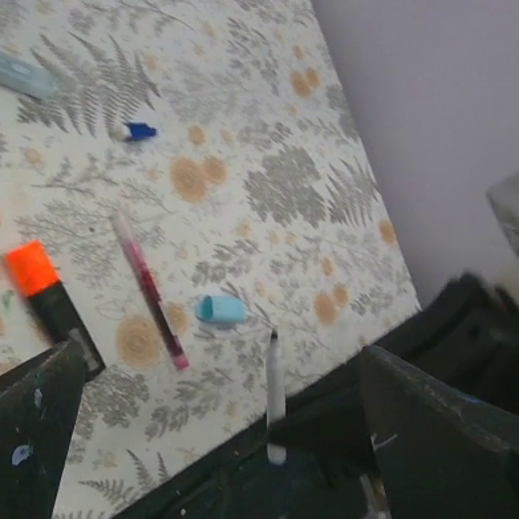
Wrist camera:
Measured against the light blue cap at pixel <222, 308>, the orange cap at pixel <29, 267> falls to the left in the image.
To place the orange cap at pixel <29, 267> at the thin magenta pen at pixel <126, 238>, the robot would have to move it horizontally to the right in the image.
